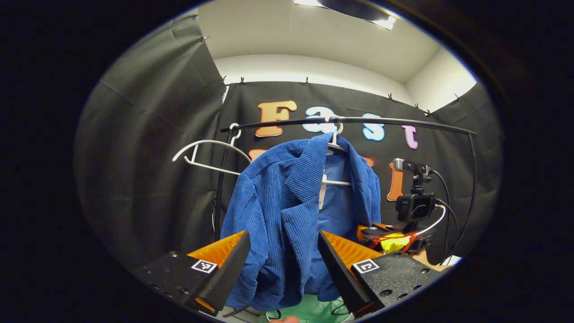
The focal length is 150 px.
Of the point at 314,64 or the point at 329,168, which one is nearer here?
the point at 329,168

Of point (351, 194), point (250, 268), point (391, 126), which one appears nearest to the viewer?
point (250, 268)

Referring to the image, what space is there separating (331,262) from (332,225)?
245 mm

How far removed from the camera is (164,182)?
0.44 m

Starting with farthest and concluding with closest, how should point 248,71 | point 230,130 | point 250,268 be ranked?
point 248,71 → point 230,130 → point 250,268

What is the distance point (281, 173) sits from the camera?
24.6 cm

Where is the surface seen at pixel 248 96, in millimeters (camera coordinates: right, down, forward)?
(-273, -532, 910)

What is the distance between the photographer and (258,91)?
0.92 metres

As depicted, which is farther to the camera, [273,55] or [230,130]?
[273,55]

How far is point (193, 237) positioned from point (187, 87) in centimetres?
92.8

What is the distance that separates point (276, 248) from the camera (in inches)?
7.37

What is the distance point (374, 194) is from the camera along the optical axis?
0.33 metres

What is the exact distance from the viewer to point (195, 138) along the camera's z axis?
26.72 inches

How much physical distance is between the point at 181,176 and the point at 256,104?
2.279ft

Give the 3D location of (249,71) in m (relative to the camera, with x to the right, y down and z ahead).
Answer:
(-0.480, -1.327, 1.464)

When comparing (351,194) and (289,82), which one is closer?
(351,194)

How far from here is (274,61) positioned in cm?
151.9

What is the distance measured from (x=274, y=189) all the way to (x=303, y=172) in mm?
58

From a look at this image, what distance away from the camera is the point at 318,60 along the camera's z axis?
62.82 inches

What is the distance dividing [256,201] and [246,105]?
0.87 metres

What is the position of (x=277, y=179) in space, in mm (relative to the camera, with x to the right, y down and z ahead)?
(-15, 33, 237)

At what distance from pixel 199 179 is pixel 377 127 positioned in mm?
1221

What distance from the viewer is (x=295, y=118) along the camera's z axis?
2.844 feet
